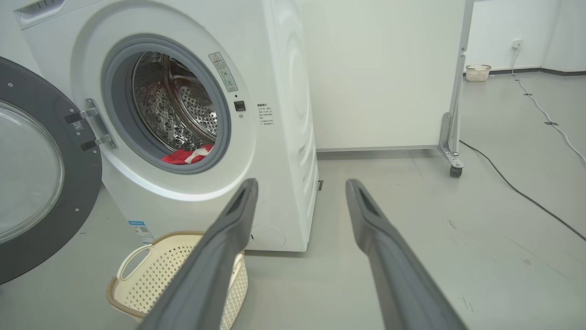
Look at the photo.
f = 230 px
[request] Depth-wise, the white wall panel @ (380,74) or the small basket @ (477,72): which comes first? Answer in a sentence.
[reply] Between the white wall panel @ (380,74) and the small basket @ (477,72), the one that comes first in depth is the white wall panel.
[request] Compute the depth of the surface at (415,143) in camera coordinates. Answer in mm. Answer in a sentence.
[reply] In this image, the depth of the surface at (415,143) is roughly 1032 mm.
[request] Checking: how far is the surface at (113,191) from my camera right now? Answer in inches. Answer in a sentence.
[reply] From the lens, the surface at (113,191) is about 26.0 in away.
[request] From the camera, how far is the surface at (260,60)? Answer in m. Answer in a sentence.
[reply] The camera is separated from the surface at (260,60) by 0.412 m.
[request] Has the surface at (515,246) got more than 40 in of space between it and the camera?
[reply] No.
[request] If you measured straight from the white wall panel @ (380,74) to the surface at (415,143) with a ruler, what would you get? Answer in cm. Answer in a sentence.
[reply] As the crow flies, the white wall panel @ (380,74) to the surface at (415,143) is 36.2 cm.
